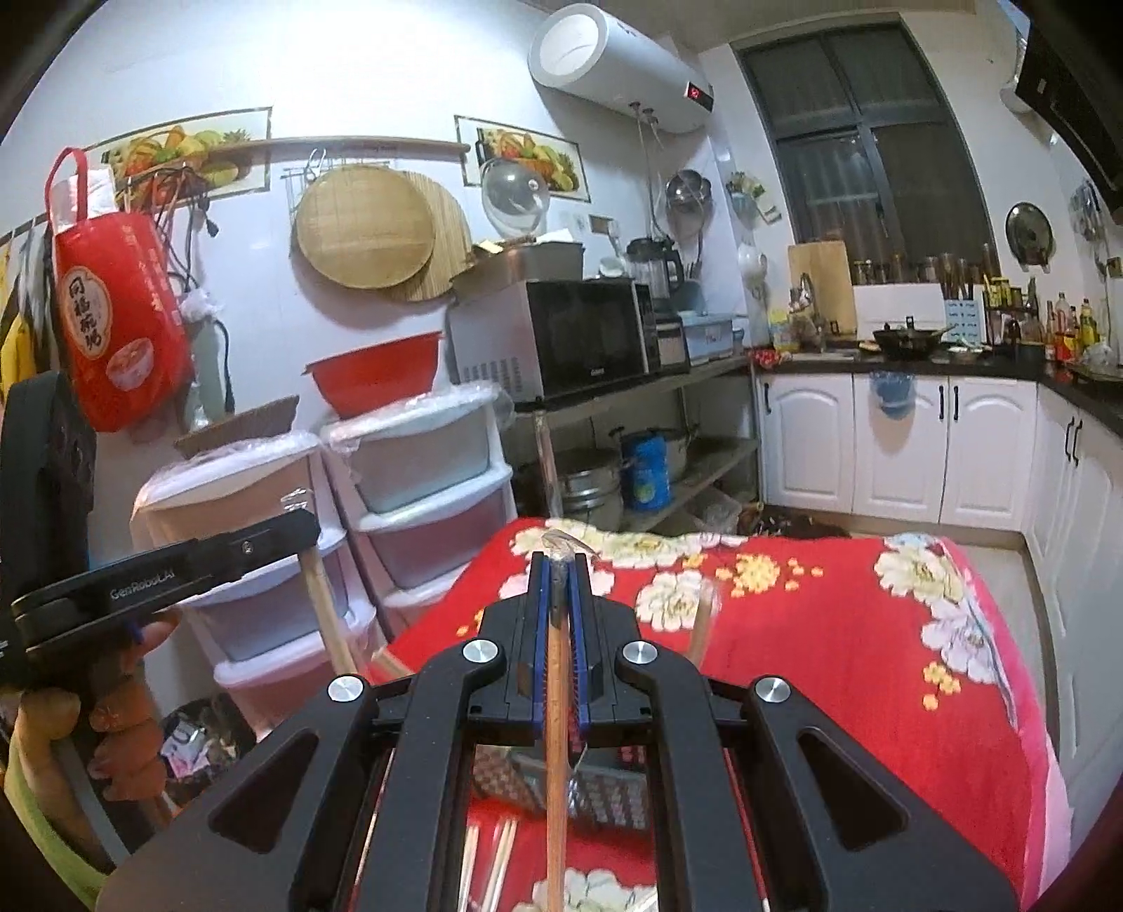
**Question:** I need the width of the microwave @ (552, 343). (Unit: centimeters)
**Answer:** About 26.2 cm.

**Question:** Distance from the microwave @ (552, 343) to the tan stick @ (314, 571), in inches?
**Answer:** Roughly 31.7 in in a straight line.

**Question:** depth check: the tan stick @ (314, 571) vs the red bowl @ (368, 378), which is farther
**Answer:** The red bowl sits farther back.

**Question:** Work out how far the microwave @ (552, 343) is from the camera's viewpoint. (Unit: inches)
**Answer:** About 35.6 in from the camera.

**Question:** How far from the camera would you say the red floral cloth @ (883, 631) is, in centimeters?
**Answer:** 34.5 cm, roughly.

